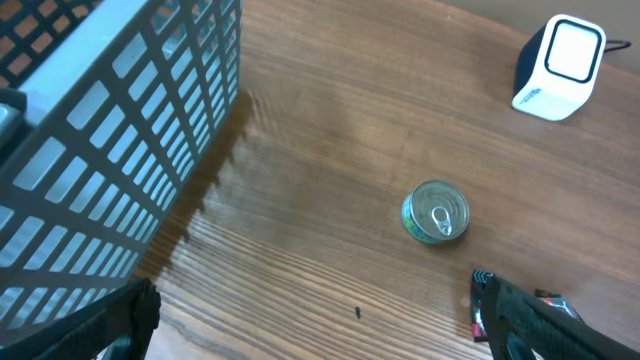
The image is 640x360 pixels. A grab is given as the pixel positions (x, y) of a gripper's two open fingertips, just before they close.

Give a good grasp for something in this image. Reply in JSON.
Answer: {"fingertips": [[410, 185], [450, 245]]}

